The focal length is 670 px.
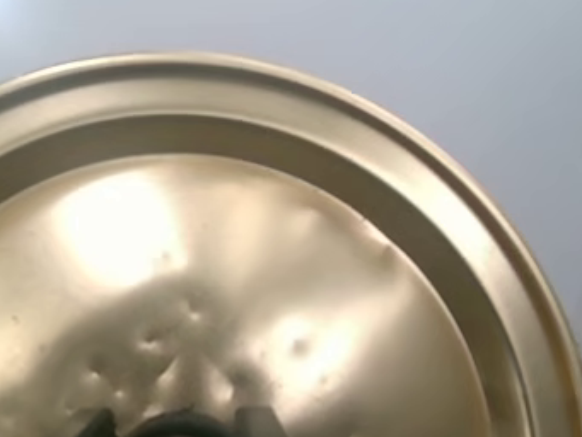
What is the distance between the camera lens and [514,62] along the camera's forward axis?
544mm

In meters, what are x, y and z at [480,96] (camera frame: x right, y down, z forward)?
(0.146, -0.094, 0.535)

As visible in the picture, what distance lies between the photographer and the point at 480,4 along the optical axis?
1.755 ft

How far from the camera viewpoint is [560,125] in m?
0.557

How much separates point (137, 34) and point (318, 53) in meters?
0.129

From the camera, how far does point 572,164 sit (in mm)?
561

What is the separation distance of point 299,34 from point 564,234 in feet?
0.890

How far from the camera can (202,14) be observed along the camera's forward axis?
1.541 ft

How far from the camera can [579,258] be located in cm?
56.4

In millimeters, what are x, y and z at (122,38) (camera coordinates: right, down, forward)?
(-114, -121, 454)

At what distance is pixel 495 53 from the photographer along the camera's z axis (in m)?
0.539

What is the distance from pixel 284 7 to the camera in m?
0.487
